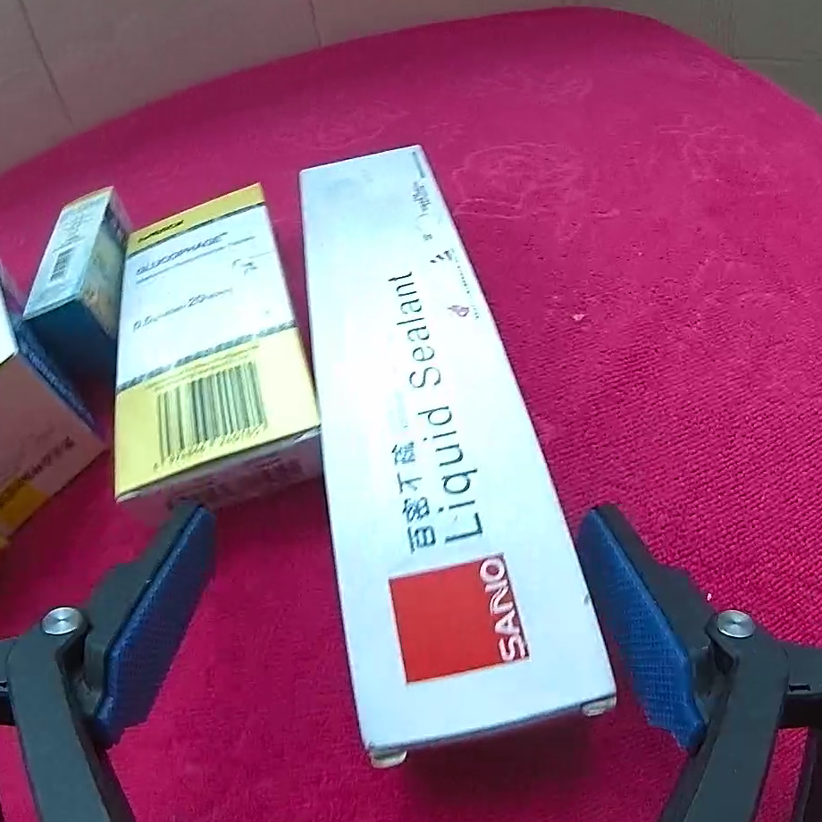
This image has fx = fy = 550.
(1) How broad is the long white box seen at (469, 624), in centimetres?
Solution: 4.2
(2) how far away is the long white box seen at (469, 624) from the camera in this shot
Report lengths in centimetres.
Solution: 8.5
